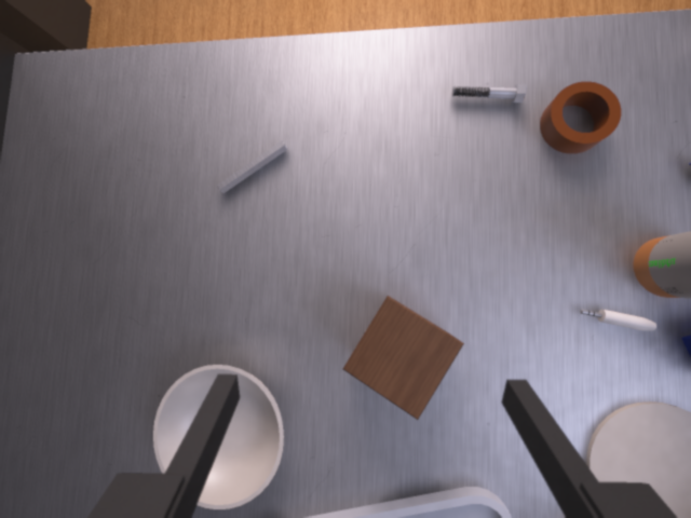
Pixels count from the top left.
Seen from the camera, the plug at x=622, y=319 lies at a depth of 24 centimetres.
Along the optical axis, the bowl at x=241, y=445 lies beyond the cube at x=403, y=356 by 6 centimetres.
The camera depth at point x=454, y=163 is 27 centimetres.
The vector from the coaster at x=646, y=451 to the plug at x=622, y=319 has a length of 9 centimetres.
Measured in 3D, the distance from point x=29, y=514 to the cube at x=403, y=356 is 36 centimetres.
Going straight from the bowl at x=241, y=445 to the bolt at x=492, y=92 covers 35 centimetres.
